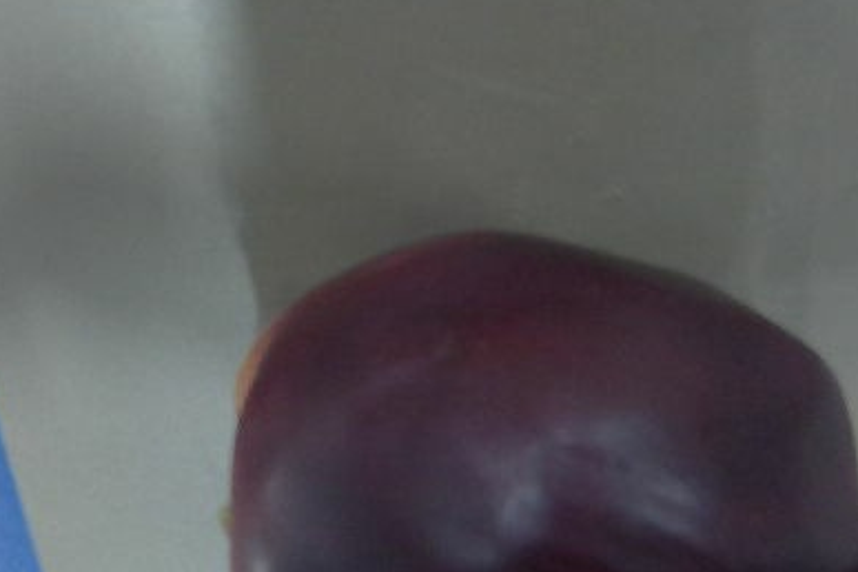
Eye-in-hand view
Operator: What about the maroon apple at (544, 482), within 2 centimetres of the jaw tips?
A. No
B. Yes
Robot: A. No
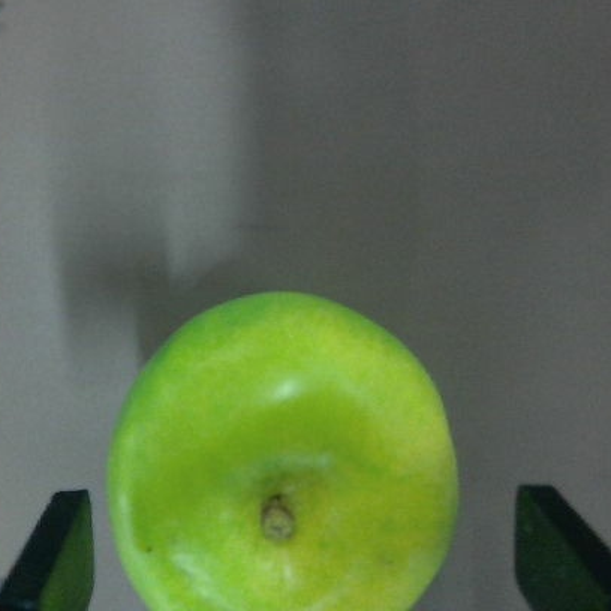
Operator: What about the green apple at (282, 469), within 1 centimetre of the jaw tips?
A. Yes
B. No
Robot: B. No
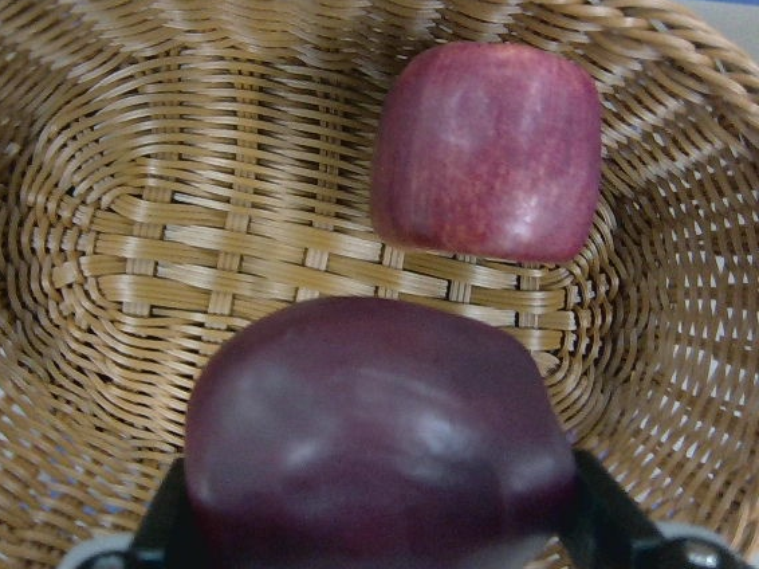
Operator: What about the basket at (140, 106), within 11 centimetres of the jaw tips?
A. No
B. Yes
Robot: A. No
